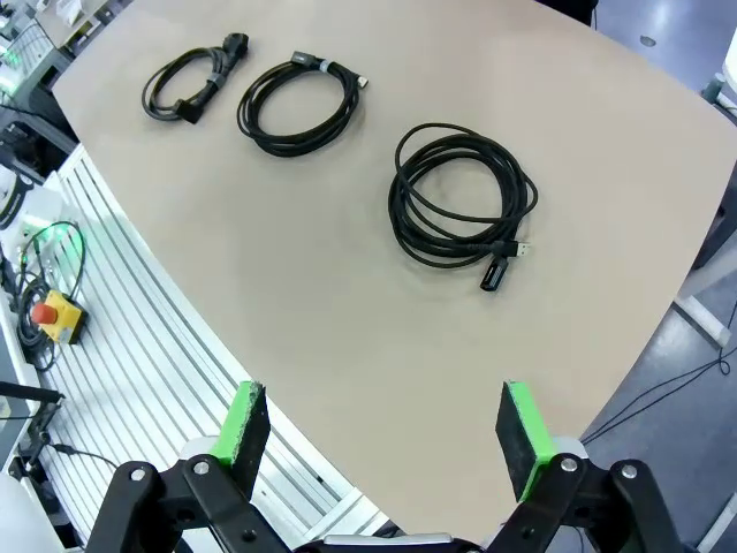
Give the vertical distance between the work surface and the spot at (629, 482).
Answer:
about 270 mm
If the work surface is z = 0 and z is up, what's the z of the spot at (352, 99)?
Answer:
about 16 mm
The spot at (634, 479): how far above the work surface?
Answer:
about 269 mm
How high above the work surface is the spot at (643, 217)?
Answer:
about 0 mm
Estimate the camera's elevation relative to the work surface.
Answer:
about 372 mm
